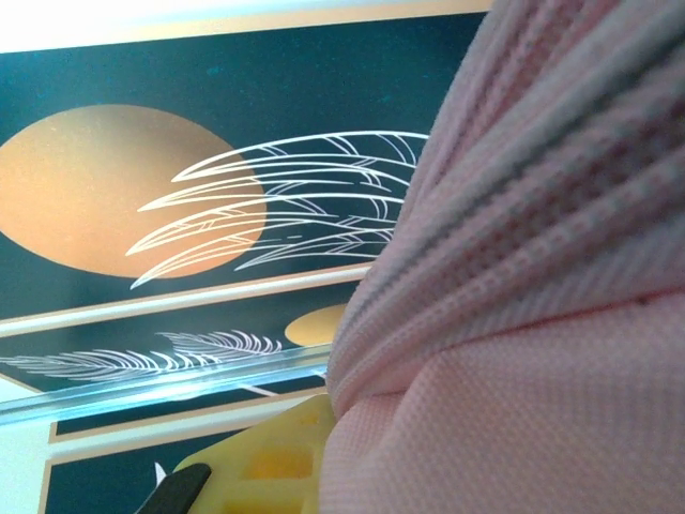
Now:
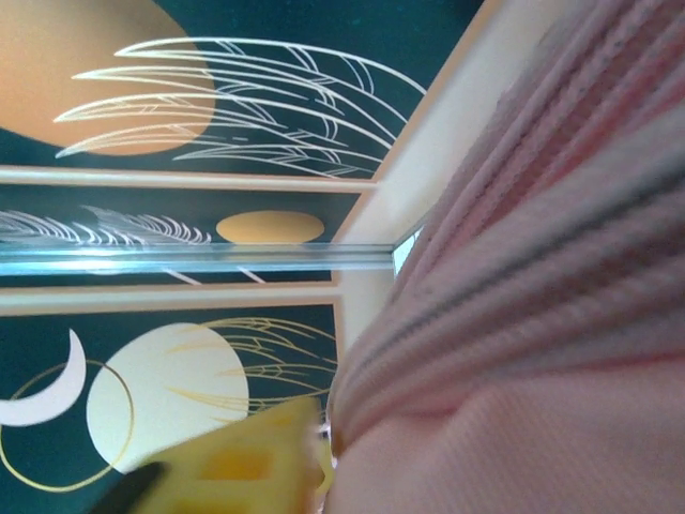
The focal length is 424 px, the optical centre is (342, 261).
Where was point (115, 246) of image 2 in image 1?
[191, 369]
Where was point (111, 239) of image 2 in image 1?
[187, 362]
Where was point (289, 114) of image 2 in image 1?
[338, 202]
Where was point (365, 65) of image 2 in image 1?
[403, 138]
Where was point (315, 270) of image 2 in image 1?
hidden
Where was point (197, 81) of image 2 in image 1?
[247, 190]
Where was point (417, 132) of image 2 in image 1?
hidden
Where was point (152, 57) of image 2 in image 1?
[205, 176]
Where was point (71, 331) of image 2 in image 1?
[156, 464]
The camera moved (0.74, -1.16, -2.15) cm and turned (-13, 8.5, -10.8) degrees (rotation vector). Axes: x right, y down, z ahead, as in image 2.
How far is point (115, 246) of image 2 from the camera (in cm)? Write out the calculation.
Match in image 1: (191, 369)
Lens distortion: small
Corrected for the turn = (191, 369) rotated by (13, -8.5, 10.8) degrees = (111, 238)
Disparity in y = 238 − 246 = -8 px, too small to triangulate
Estimated depth ≈ 71.0 cm
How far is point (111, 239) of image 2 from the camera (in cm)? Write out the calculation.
Match in image 1: (187, 362)
Lens distortion: small
Corrected for the turn = (187, 362) rotated by (13, -8.5, 10.8) degrees = (107, 230)
Disparity in y = 230 − 239 = -9 px, too small to triangulate
Estimated depth ≈ 68.5 cm
